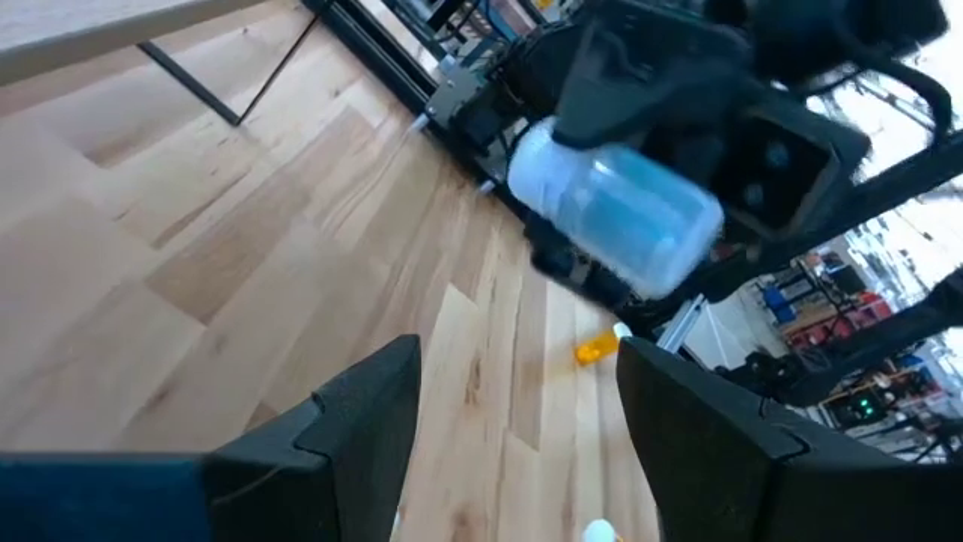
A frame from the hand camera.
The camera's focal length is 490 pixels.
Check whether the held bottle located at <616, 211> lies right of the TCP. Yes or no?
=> Yes.
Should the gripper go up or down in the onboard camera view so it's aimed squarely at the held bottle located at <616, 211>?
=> up
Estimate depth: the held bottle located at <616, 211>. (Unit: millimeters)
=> 173
